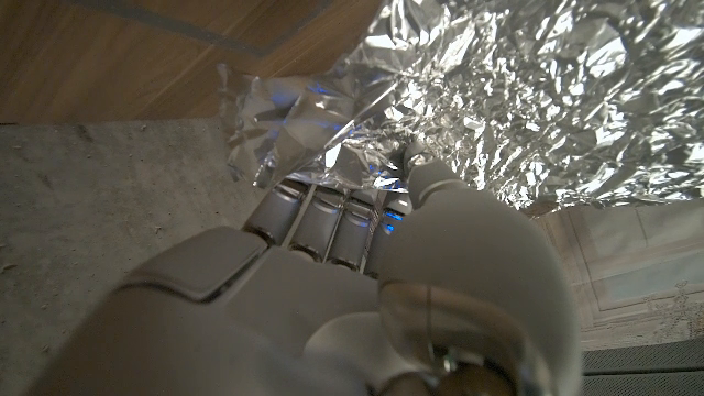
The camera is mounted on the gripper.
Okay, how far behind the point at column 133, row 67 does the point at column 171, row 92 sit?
Roughly 85 mm.
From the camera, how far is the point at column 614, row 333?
Roughly 594 mm.
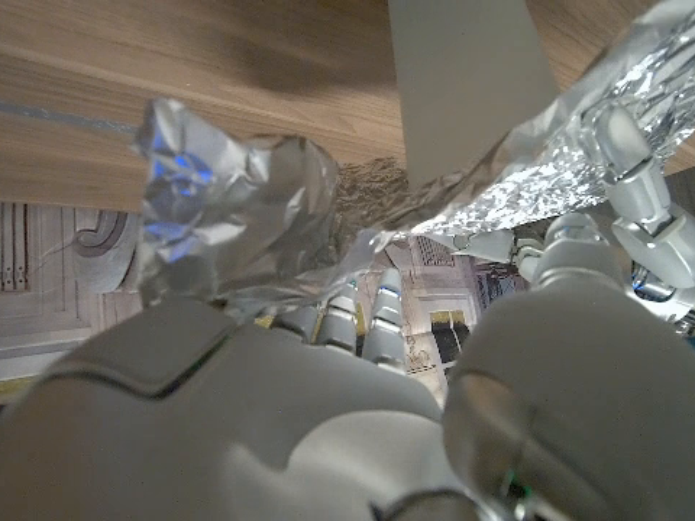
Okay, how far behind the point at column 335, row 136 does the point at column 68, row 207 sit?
Roughly 139 mm.
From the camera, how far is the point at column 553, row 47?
Roughly 305 mm.
